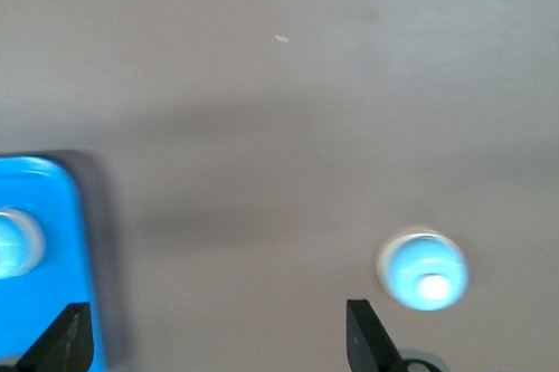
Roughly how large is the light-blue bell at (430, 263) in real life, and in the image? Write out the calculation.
Physical size ≈ 6.4 cm
Edge pixels: (395, 298), (452, 242)
Size in pixels = √((452 - 395)² + (298 - 242)²) = 80 px
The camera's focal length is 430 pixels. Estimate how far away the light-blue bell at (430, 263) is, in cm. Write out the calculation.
Depth = focal length × physical size / size in pixels = 430 × 6.4 / 80 = 34.4 cm
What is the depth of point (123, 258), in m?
0.40
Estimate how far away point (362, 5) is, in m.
0.33
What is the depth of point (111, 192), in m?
0.39
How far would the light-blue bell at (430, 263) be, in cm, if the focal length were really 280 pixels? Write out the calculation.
Depth = focal length × physical size / size in pixels = 280 × 6.4 / 80 = 22.4 cm
